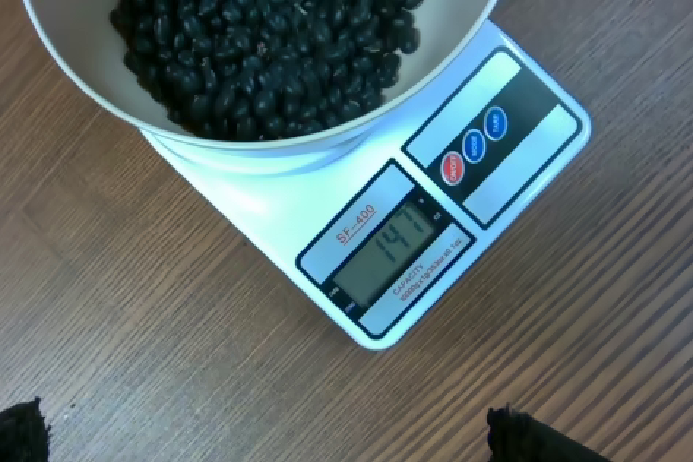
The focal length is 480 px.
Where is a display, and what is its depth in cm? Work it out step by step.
Location: (402, 236)
Opposite edges: (347, 293), (424, 216)
Size in pixels = √((424 - 347)² + (293 - 216)²) = 109 px
True size ≈ 5.1 cm
Distance = focal length · true size / size in pixels = 480 · 5.1 / 109 = 22.5 cm
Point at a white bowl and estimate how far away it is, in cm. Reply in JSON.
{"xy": [84, 43], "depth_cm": 17.8}
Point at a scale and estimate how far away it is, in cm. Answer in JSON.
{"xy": [376, 224], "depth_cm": 22.2}
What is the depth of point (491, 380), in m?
0.235
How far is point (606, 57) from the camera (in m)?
0.236
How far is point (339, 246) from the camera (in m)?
0.223
